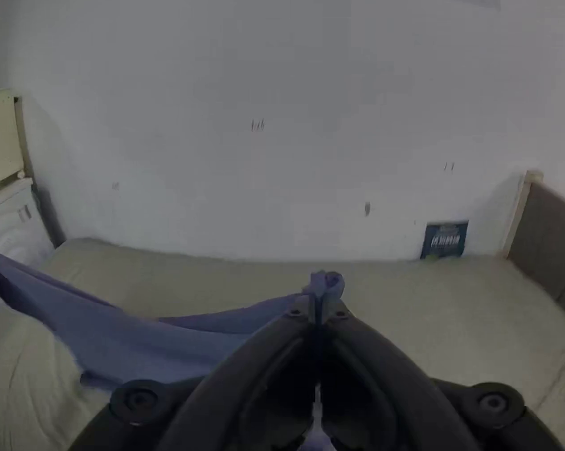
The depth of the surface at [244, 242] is 0.909 m.
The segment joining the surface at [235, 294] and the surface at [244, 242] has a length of 0.221 m.
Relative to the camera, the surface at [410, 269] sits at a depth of 0.766 m.
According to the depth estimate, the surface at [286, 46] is 0.576 m from the camera.
